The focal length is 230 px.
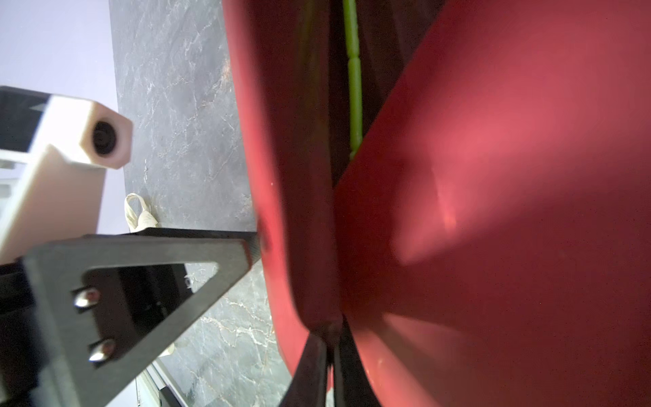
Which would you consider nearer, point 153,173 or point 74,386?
point 74,386

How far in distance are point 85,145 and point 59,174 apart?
0.014 meters

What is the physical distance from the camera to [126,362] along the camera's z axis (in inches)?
3.87

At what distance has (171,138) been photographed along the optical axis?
0.268 m

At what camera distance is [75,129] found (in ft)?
0.330

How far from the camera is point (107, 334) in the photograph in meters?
0.098

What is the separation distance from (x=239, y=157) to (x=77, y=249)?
0.103 meters

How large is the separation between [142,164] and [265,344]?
1.099 feet

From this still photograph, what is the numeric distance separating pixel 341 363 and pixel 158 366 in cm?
47.1

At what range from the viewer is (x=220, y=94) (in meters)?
0.187

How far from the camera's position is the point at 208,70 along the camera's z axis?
0.651ft

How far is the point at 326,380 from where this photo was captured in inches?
2.52

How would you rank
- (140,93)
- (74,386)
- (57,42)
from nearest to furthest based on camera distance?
1. (74,386)
2. (140,93)
3. (57,42)

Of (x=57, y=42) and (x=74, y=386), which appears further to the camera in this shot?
(x=57, y=42)

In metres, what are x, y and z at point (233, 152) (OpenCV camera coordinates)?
(-0.075, -0.032, 0.180)

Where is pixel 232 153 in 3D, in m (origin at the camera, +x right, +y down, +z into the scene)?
(-0.076, -0.032, 0.181)

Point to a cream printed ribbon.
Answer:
[139, 214]

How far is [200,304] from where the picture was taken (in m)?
0.120

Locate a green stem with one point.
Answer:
[353, 88]
